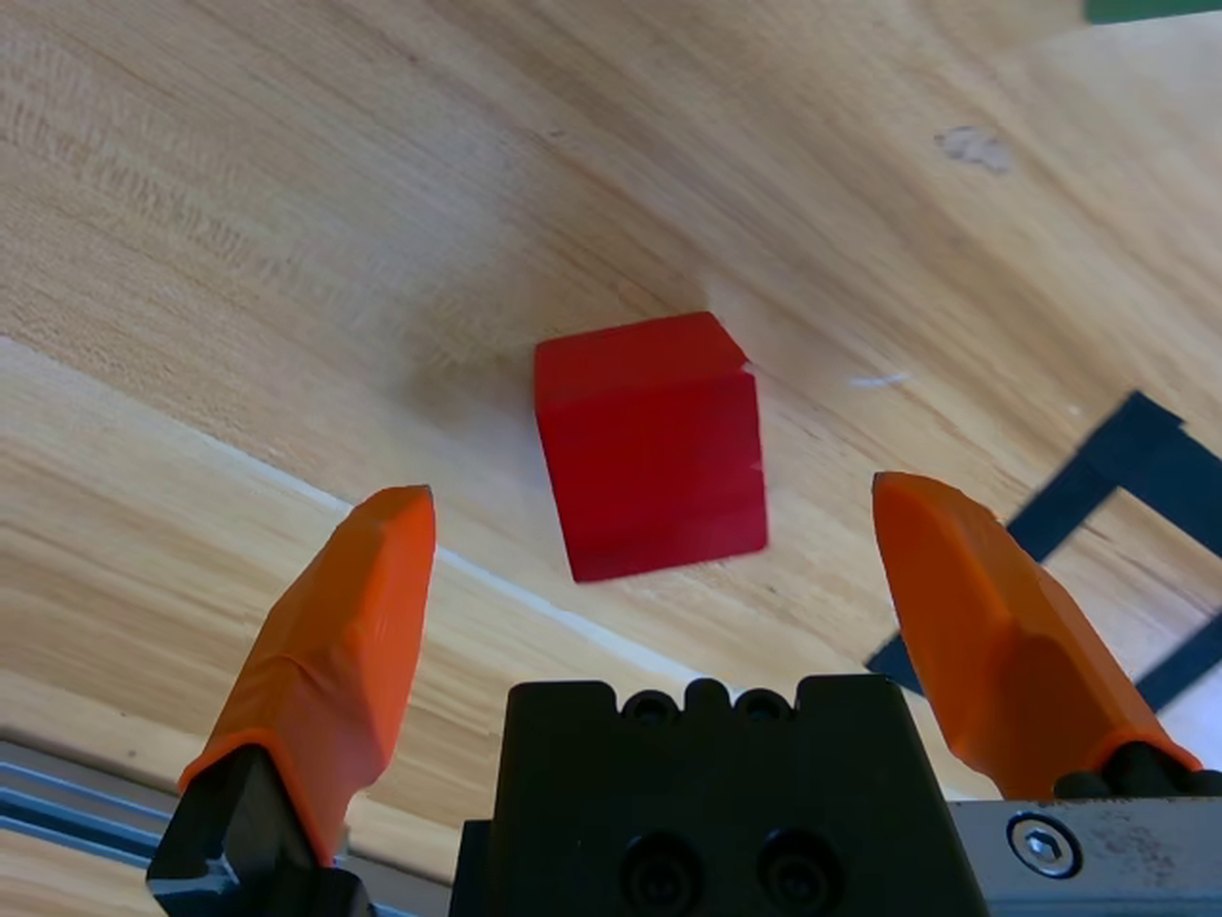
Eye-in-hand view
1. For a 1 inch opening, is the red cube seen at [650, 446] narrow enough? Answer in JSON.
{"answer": false}
